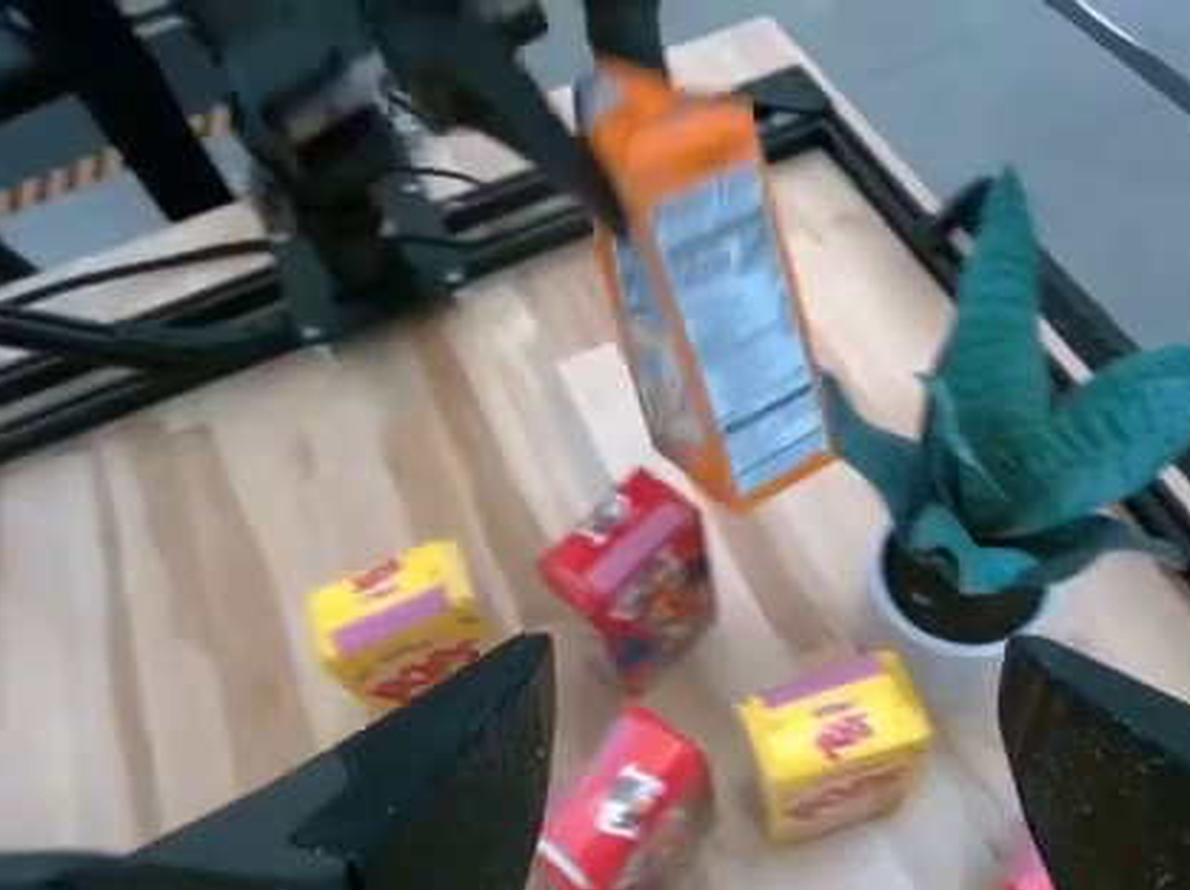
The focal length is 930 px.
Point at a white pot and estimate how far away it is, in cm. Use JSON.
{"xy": [954, 668], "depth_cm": 45.5}
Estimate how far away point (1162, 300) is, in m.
1.736
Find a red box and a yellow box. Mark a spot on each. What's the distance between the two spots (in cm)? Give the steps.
Red box: at (623, 569), depth ≈ 42.2 cm
Yellow box: at (840, 728), depth ≈ 37.5 cm
Difference in the image plane ≈ 11.1 cm
Depth difference = 42.2 - 37.5 = 4.7 cm
Distance = sqrt(difference in the image plane^2 + depth difference^2) = sqrt(11.1^2 + 4.7^2) = 12.1 cm
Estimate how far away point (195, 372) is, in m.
0.649
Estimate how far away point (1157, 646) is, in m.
0.511
